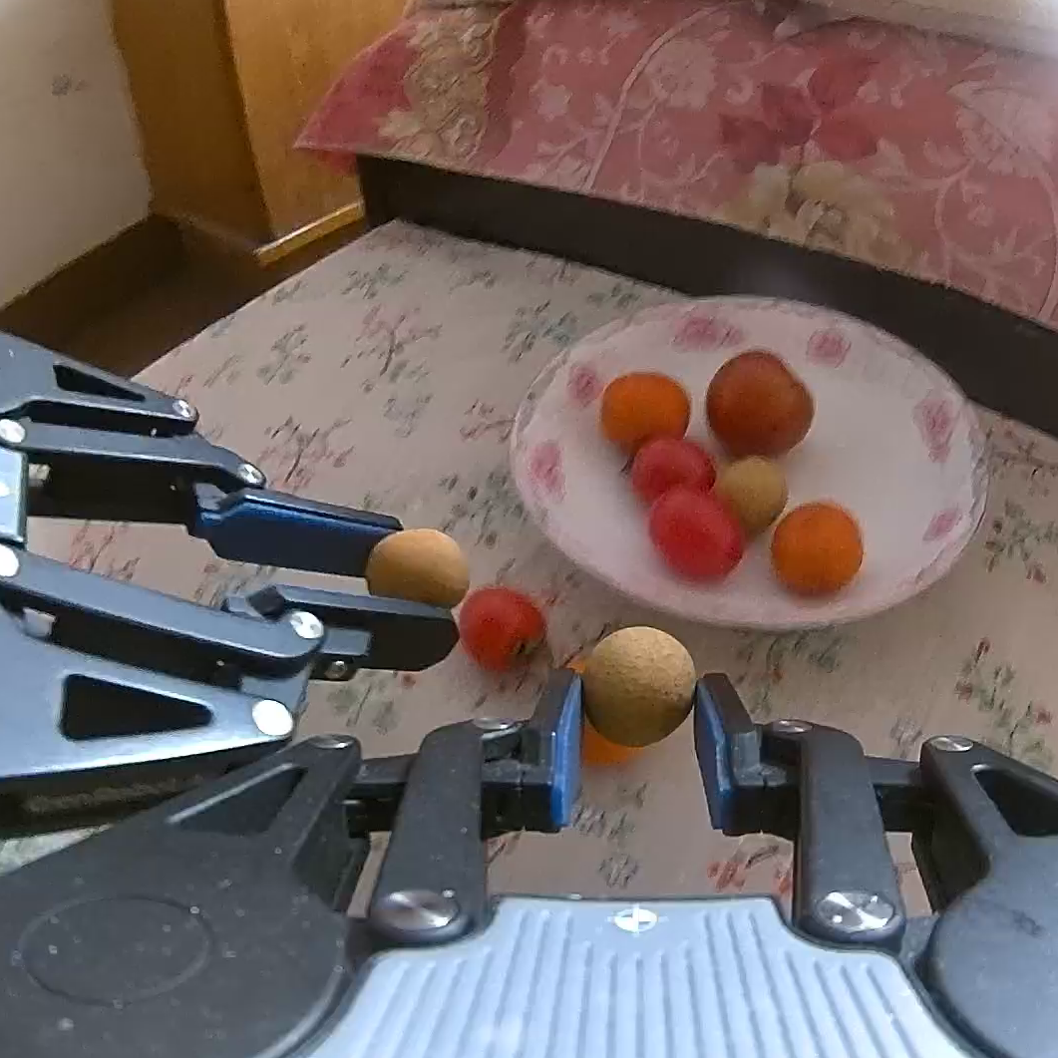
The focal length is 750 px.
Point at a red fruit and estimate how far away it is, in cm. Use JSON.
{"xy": [504, 628], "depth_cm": 23.2}
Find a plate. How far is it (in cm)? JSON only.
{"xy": [927, 424], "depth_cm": 29.2}
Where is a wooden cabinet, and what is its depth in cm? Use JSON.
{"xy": [279, 25], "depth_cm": 63.5}
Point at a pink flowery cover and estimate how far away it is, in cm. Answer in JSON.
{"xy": [828, 125], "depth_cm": 30.3}
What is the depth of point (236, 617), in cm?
12.2
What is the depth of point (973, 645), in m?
0.242
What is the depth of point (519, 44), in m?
0.380
